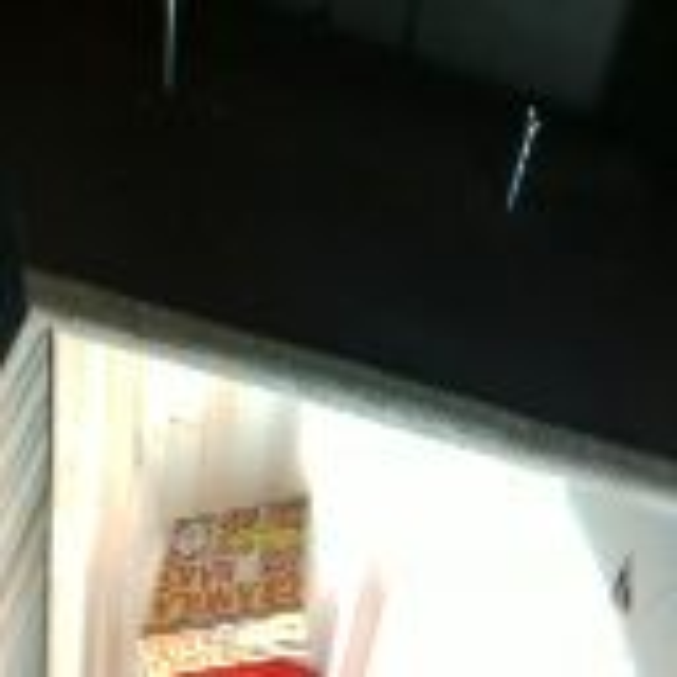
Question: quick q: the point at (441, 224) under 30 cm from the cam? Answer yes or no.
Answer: Yes

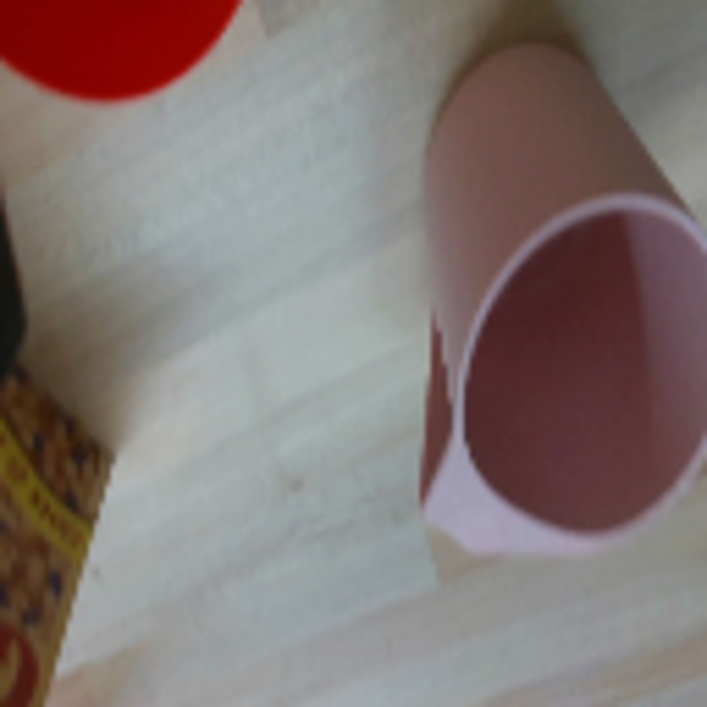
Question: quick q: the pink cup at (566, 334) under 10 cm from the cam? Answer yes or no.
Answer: No

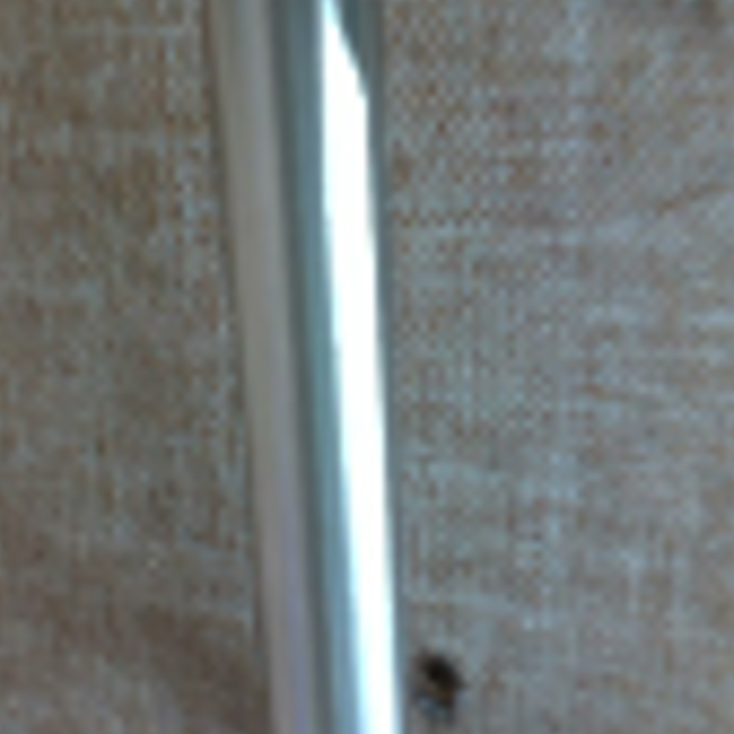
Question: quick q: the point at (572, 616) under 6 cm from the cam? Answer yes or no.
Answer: No

